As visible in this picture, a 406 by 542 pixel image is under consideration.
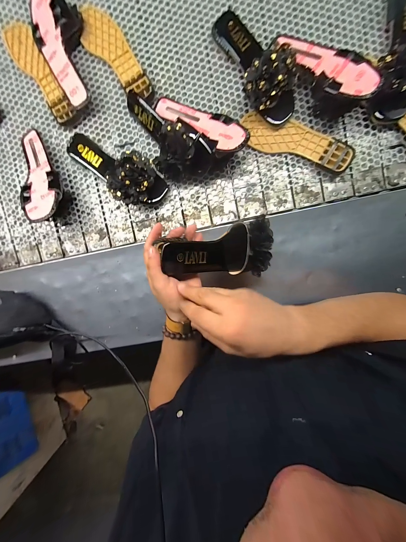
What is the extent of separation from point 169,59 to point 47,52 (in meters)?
0.265

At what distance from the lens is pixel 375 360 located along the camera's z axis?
0.758 ft

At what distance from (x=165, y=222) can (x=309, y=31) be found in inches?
20.45

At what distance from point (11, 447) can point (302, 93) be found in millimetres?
1878

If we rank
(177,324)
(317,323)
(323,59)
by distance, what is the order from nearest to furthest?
(317,323), (177,324), (323,59)

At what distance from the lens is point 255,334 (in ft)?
0.737

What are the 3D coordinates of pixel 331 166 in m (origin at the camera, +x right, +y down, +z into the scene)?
(0.281, -0.228, 0.424)

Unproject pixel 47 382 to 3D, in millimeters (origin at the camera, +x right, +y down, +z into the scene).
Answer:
(-1044, 749, 1305)

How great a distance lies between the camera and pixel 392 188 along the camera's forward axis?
43.4 cm

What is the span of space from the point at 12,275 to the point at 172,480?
0.565 metres

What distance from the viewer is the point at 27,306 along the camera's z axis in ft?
1.560

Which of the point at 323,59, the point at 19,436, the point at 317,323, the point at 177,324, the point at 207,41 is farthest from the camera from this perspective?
the point at 19,436

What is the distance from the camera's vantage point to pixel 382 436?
181 millimetres

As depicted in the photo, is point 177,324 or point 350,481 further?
point 177,324

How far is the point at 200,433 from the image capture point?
10.06 inches

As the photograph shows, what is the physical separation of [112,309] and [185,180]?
364 millimetres

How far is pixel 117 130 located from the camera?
1.543 ft

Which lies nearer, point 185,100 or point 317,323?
point 317,323

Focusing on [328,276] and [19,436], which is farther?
[19,436]

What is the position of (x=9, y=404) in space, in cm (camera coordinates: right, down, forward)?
(-100.9, 69.6, 100.8)

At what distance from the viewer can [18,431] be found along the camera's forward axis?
3.366 ft

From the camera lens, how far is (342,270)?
446mm

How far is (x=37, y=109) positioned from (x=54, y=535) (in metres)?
2.426
